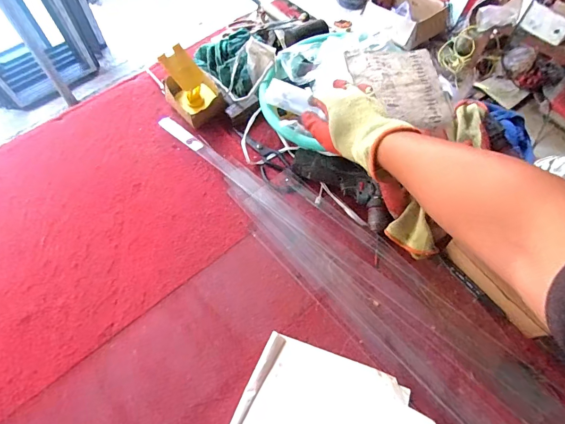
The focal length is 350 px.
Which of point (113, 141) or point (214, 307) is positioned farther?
point (113, 141)

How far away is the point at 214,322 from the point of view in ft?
1.974

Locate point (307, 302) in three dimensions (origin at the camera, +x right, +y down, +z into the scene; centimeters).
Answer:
(4.2, 15.5, 60.2)

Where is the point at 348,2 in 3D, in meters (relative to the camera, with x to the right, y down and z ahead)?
(0.464, -1.484, 2.498)

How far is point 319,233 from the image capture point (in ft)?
2.158

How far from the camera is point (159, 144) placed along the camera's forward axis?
78.6cm

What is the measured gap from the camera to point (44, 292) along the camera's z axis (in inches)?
24.78

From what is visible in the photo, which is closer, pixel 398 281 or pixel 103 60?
pixel 398 281

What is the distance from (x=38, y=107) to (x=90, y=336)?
2.103m

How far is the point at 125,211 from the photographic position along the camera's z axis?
0.701 meters

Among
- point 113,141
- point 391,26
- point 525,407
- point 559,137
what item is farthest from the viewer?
point 391,26

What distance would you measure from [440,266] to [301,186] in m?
0.295

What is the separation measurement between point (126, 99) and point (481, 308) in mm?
877

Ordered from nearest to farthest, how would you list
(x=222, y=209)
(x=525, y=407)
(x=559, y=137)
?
1. (x=525, y=407)
2. (x=222, y=209)
3. (x=559, y=137)

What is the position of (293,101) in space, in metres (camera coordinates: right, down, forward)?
(0.022, -0.217, 0.692)

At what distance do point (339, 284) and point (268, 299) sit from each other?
12.5cm

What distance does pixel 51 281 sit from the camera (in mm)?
638

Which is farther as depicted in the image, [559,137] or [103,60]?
[103,60]

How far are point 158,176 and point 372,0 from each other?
2191 millimetres

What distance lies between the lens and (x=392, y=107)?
2.075 feet

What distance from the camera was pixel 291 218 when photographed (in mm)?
676

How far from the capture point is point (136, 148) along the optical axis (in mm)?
782

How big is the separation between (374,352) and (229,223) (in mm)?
345
